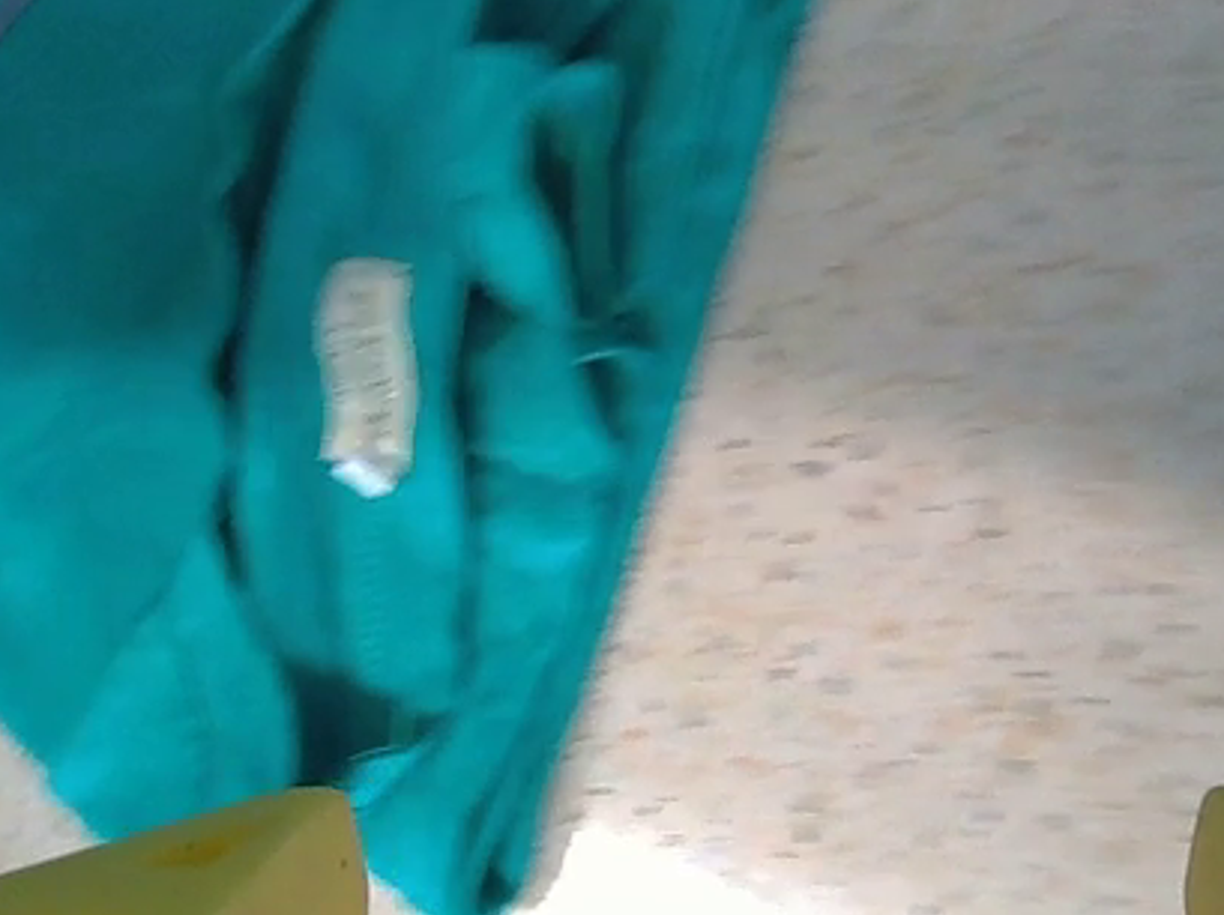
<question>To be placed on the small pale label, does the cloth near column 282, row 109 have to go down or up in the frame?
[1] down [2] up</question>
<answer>[1]</answer>
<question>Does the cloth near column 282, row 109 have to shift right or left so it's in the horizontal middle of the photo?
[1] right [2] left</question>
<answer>[1]</answer>
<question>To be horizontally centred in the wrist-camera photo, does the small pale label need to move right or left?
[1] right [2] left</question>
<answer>[1]</answer>
